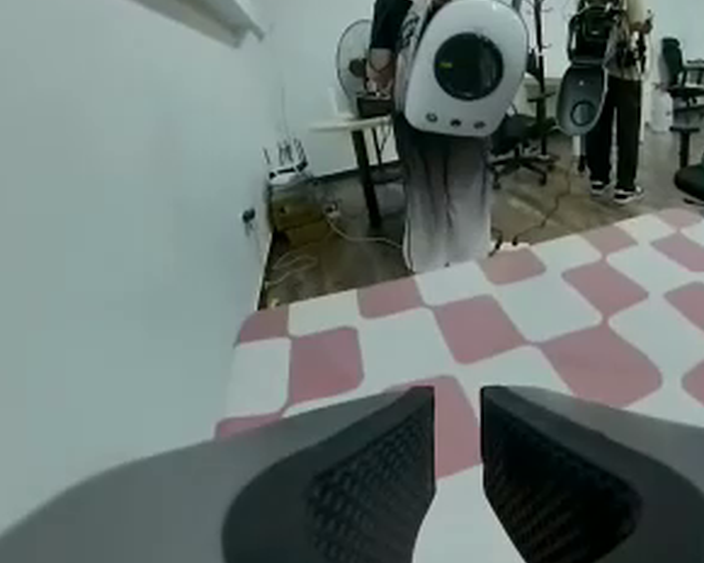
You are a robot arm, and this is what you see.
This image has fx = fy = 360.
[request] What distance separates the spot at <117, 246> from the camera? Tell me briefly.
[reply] The spot at <117, 246> sits about 75.4 cm away.
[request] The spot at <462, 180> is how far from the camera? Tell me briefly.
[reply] 130.9 cm.
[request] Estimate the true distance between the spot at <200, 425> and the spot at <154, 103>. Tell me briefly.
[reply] Roughly 88.3 cm.
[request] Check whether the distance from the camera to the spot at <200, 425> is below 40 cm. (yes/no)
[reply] no
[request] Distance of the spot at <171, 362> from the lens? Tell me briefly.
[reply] Roughly 89.8 cm.
